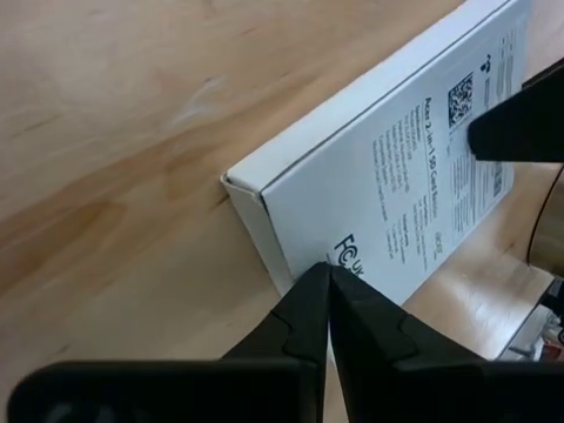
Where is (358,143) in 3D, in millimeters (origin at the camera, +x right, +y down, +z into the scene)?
(20, -17, 98)

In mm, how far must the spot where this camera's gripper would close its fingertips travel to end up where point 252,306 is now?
26

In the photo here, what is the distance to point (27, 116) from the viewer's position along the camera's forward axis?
67 millimetres

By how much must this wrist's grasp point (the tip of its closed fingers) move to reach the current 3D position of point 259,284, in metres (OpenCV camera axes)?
(-0.020, 0.003, 0.009)

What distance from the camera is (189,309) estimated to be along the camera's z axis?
0.342 ft

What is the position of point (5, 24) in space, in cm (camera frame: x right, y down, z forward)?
(-4.4, -3.0, 6.2)

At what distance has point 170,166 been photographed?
8.7cm

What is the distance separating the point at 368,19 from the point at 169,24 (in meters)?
0.059

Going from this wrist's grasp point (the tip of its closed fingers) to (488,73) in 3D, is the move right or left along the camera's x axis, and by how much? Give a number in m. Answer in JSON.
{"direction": "right", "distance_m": 0.058}

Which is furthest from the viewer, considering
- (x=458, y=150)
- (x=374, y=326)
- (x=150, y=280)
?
(x=458, y=150)

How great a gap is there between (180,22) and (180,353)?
8.4 centimetres

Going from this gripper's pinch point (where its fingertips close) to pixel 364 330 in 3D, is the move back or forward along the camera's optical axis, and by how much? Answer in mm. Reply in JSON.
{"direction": "back", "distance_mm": 42}

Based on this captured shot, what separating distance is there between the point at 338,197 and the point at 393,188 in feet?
0.078

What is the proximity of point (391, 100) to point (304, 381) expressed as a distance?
0.277 ft

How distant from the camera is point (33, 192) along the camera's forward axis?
0.072m

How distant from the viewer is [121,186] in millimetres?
81

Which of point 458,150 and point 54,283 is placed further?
point 458,150

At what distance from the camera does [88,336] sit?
0.290 ft

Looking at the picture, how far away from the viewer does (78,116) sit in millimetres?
72

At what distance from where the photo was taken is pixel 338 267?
0.342ft

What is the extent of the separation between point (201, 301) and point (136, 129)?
0.164 feet

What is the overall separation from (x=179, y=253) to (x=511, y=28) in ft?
0.436

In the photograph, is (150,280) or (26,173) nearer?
(26,173)

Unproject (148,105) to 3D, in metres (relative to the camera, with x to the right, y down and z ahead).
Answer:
(-0.027, -0.022, 0.079)

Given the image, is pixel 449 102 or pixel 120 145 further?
pixel 449 102

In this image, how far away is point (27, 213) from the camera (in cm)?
7.2

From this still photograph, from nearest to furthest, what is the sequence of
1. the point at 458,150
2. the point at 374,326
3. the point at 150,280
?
the point at 374,326
the point at 150,280
the point at 458,150
